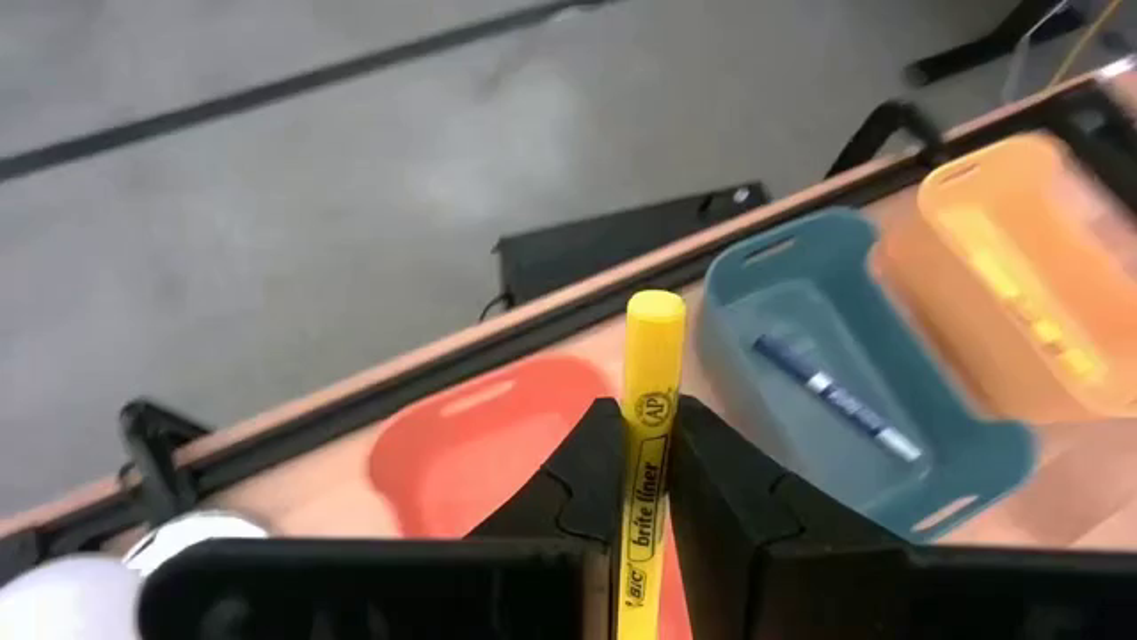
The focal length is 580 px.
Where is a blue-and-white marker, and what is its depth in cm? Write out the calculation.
Pixel: (814, 379)
Edge pixels: (758, 336), (916, 458)
Size in the image = √((916 − 758)² + (458 − 336)²) = 200 px
Physical size ≈ 13.4 cm
Depth = focal length × physical size / size in the image = 580 × 13.4 / 200 = 38.9 cm
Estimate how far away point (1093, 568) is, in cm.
3.4
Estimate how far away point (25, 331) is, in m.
1.160
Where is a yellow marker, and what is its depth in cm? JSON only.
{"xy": [658, 310], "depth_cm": 8.8}
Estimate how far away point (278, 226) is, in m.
1.320
